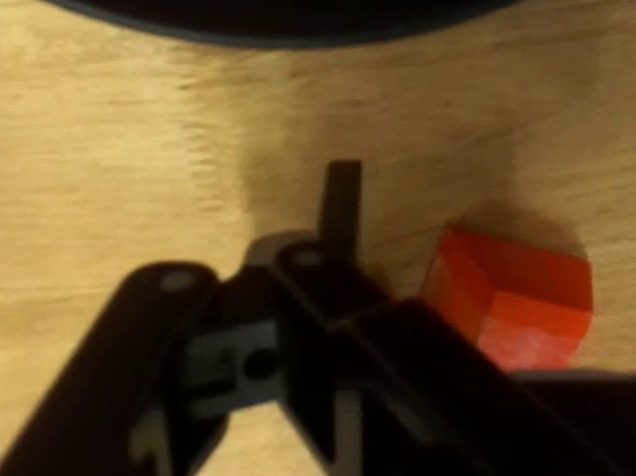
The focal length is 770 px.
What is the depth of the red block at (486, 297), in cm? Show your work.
True size ≈ 4.2 cm
Edges: (423, 281), (589, 325)
Apparent size = √((589 - 423)² + (325 - 281)²) = 172 px
Depth = focal length · true size / apparent size = 770 · 4.2 / 172 = 18.8 cm
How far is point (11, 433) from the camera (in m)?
0.216
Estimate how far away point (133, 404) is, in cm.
8.7
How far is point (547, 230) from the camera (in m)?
0.199
